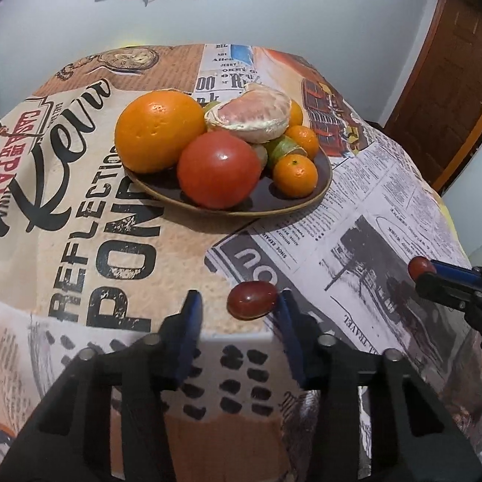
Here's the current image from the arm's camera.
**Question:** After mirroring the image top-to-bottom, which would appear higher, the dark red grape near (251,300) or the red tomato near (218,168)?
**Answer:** the dark red grape

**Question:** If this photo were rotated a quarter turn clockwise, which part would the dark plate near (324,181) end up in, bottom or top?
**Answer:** bottom

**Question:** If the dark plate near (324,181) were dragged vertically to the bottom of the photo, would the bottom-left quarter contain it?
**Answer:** no

